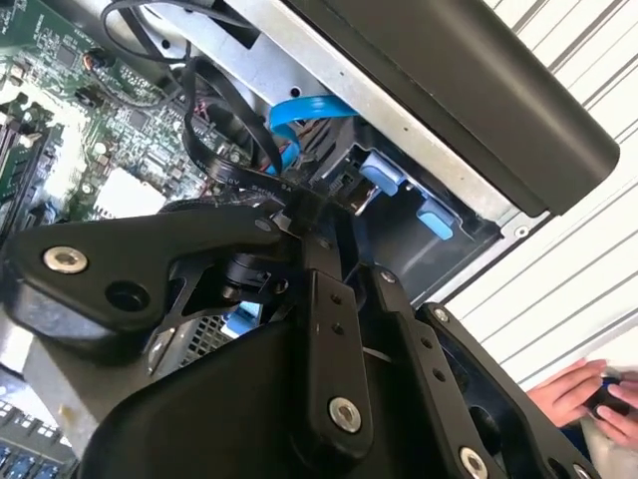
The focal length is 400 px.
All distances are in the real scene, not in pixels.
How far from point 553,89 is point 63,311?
0.498 ft

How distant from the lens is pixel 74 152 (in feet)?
1.001

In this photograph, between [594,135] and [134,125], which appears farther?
[134,125]

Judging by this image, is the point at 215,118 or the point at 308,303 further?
the point at 215,118

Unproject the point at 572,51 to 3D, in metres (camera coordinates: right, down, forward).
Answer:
(0.169, -0.124, 0.259)

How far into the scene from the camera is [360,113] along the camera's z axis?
133 mm

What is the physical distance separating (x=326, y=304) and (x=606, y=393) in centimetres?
63.7

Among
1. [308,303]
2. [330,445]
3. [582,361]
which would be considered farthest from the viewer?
[582,361]

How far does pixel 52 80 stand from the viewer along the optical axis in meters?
0.280

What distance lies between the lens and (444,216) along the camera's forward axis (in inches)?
6.36

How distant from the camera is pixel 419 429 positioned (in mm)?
75

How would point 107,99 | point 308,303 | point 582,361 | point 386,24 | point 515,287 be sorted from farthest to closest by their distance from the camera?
point 582,361
point 515,287
point 107,99
point 386,24
point 308,303

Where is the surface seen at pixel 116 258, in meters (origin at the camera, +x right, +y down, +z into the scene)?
(-0.039, 0.004, 0.076)

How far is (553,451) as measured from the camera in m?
0.084

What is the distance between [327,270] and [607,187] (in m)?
0.299

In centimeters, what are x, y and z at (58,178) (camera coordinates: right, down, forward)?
(-21.0, -4.8, 31.7)

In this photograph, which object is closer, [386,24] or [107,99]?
[386,24]

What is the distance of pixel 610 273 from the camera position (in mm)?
342

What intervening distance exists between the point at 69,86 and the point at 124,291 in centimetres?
27.9

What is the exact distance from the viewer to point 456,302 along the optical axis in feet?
1.229

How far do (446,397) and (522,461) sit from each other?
24 mm

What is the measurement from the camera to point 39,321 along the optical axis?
6.5 centimetres
